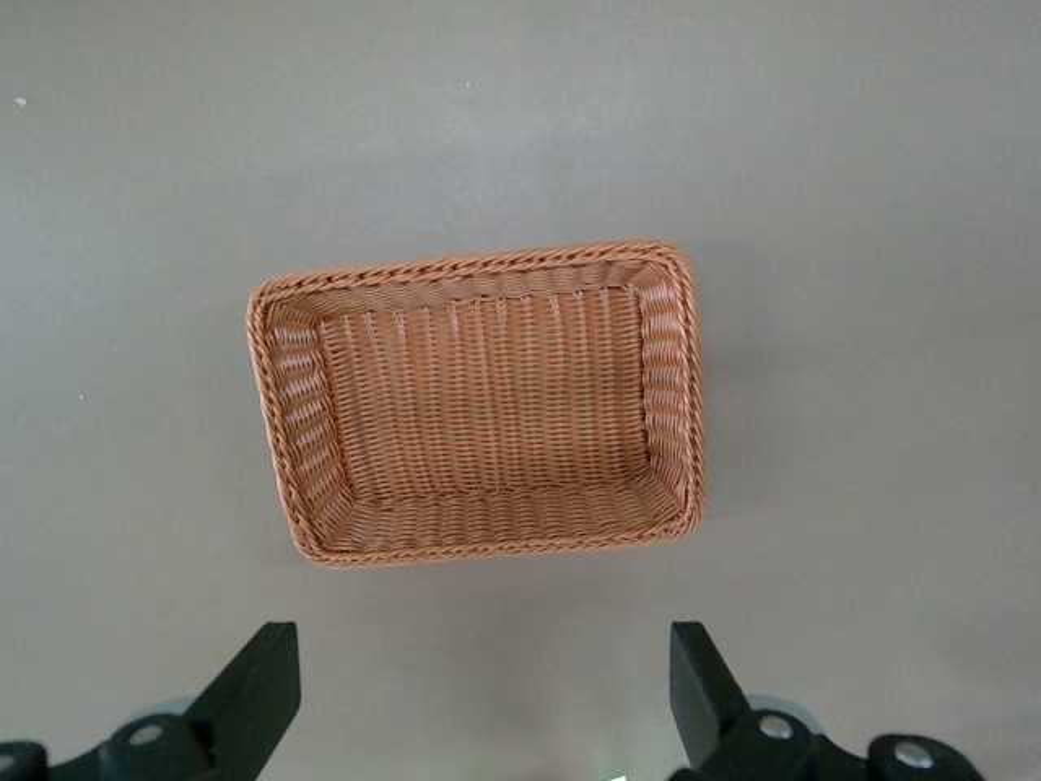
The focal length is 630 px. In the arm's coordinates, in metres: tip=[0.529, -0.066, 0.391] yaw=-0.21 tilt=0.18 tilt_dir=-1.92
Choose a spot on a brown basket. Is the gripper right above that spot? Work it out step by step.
Brown basket: at (479, 405)
Going straight down, the gripper lands at: (524, 353)
Error right in the image ≈ -0.040 m
Error up in the image ≈ -0.045 m
Image right, in the arm's axes = (cos(yaw), sin(yaw)) = (cos(-0.21), sin(-0.21)) = (0.978, -0.208)
Image up, in the arm's axes = (-sin(yaw), cos(yaw)) = (0.208, 0.978)
Move = error right × image right + error up × image up = -0.040 × (0.978, -0.208) + (-0.045) × (0.208, 0.978) = (-0.048, -0.036) m
Target = tip + move = (0.529, -0.066) + (-0.048, -0.036) = (0.481, -0.102) m
Distance to move = √((-0.048)² + (-0.036)²) = 0.060 m
Lined up (within 0.02 m)? 0.060 ≥ 0.02, so no
